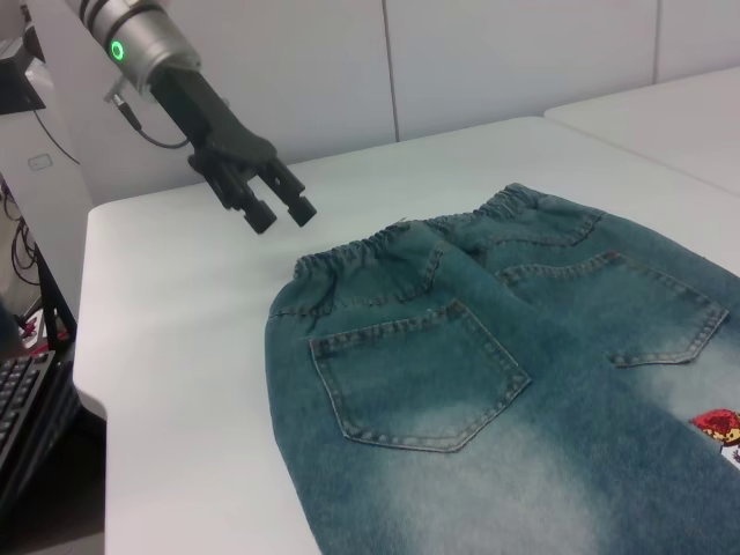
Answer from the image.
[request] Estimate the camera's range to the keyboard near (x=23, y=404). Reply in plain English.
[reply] Roughly 60.0 cm from the viewpoint.
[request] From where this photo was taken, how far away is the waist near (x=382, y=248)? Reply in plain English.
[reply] The camera is 59.7 cm from the waist near (x=382, y=248).
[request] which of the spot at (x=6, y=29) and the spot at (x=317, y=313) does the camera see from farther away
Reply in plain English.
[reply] The spot at (x=6, y=29), I'd say.
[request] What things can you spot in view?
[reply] Denim garment, robot arm with gripper, white table, keyboard, cables, pale wall panels.
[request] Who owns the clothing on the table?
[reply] The photo can't tell me who owns it.
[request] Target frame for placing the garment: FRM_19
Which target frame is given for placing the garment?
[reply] The target frame given is FRM_19.
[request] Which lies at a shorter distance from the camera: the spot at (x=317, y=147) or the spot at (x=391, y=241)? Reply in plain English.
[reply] The spot at (x=391, y=241).
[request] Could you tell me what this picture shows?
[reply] A robot arm with a dark two-fingered gripper reaches over a white table where a piece of blue denim clothing with back pockets is laid out.
